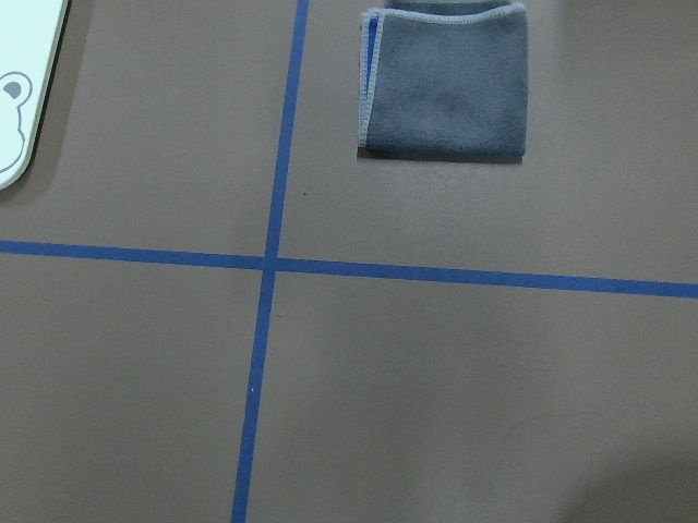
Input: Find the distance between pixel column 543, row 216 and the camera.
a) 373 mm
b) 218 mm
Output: a
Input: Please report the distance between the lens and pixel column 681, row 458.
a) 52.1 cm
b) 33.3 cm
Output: b
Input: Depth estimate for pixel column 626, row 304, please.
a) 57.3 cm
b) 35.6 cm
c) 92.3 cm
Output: b
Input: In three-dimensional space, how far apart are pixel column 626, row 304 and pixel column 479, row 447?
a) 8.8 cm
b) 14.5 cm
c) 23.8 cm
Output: b
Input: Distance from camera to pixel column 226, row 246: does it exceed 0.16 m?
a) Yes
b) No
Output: a
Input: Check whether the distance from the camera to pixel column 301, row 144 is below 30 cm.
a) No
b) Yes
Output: a
